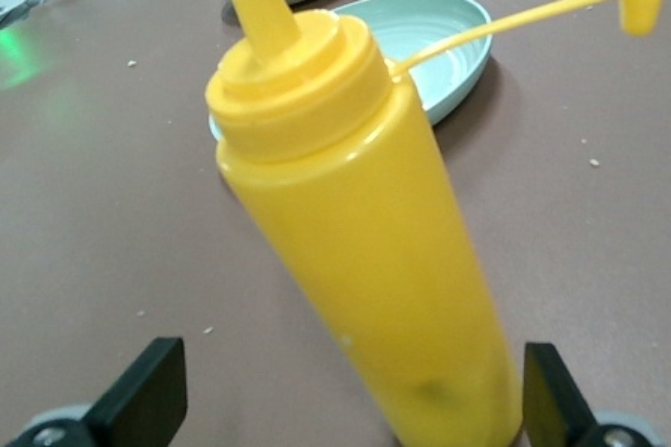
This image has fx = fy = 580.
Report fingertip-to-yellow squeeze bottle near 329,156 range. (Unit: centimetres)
7.9 centimetres
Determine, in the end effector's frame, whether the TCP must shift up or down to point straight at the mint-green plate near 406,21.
up
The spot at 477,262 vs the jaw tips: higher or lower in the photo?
higher
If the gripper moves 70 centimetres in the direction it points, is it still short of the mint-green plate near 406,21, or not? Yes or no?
no
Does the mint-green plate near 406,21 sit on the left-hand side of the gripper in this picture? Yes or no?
no
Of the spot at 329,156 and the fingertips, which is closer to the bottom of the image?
the fingertips
